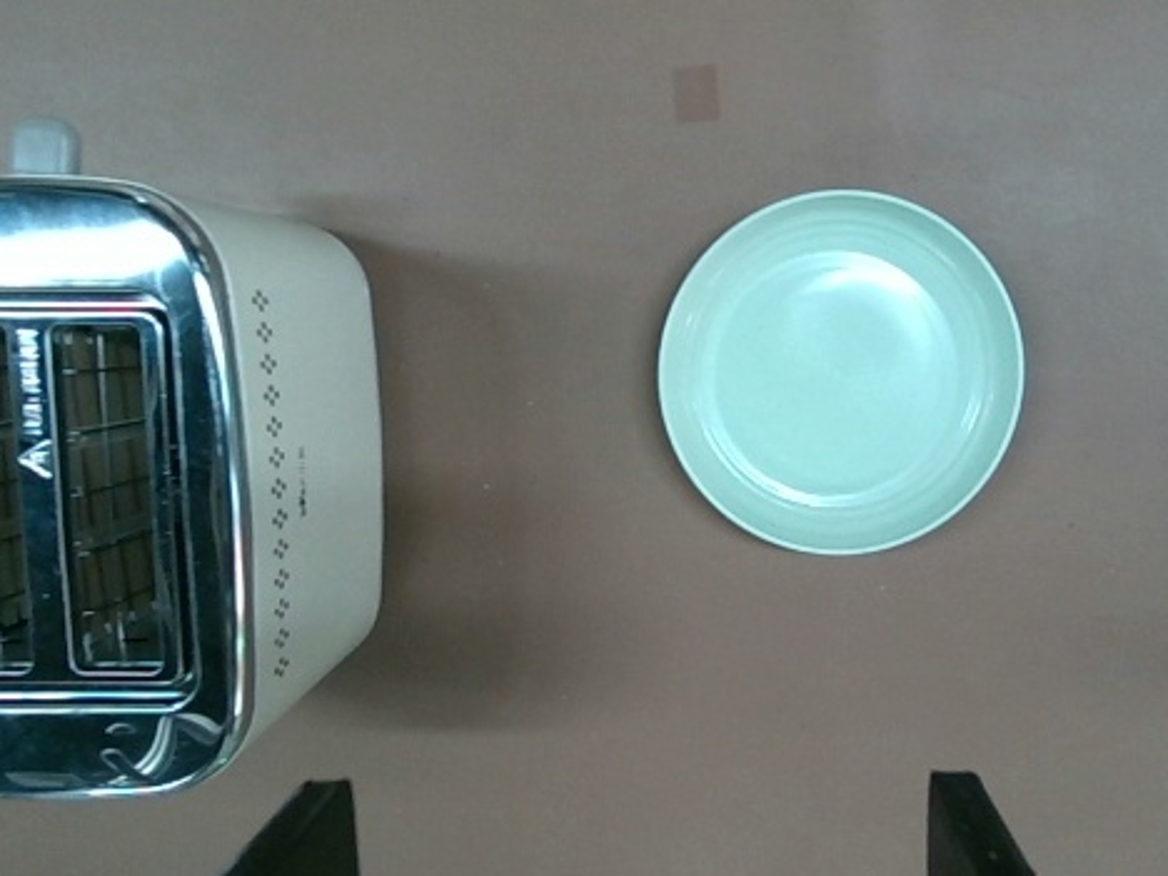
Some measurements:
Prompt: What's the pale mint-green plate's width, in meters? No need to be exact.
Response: Approximately 0.20 meters.

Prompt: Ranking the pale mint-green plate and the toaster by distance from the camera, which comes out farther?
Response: The pale mint-green plate.

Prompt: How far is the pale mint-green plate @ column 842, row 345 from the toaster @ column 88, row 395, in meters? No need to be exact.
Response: Approximately 0.36 meters.

